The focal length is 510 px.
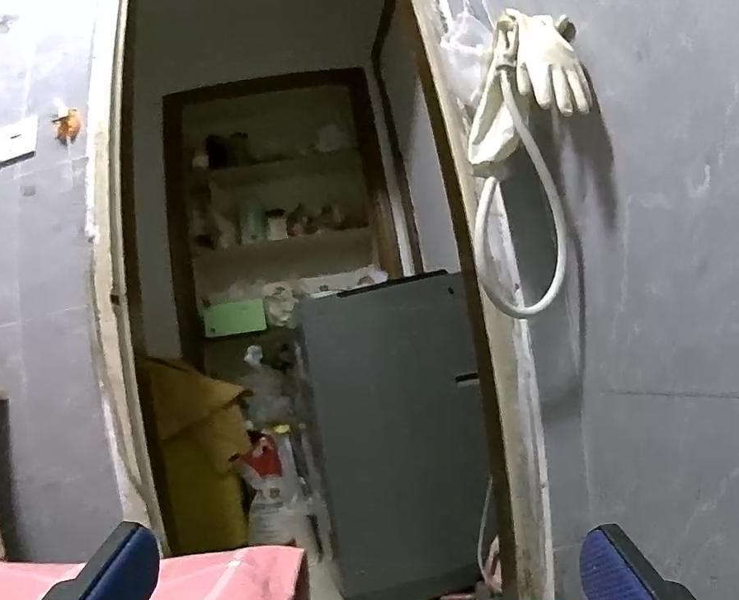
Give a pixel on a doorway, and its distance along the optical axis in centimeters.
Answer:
(276, 242), 217.0 centimeters

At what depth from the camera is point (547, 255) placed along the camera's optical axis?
917 millimetres

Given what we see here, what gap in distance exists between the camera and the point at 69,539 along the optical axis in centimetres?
72.6

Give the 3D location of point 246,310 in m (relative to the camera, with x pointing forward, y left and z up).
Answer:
(1.969, 0.486, -0.034)

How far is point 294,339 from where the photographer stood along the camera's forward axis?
4.342 feet

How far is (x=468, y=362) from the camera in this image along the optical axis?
4.203 ft

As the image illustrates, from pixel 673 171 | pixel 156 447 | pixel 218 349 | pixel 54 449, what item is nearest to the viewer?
pixel 673 171

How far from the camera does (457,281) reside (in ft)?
4.330

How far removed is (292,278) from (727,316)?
6.031 ft

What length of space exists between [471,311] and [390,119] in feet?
4.507

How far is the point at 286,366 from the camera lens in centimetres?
171.5

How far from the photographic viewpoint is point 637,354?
27.66 inches

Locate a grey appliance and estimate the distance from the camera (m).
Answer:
(401,432), 1.211 m

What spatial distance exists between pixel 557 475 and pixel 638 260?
433 mm

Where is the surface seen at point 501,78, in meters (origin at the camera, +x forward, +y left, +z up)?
(0.800, -0.225, 0.390)

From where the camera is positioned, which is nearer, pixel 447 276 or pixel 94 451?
pixel 94 451

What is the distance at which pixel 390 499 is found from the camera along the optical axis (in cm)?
117.8

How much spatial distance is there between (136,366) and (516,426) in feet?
2.358

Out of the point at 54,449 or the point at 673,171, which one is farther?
the point at 54,449
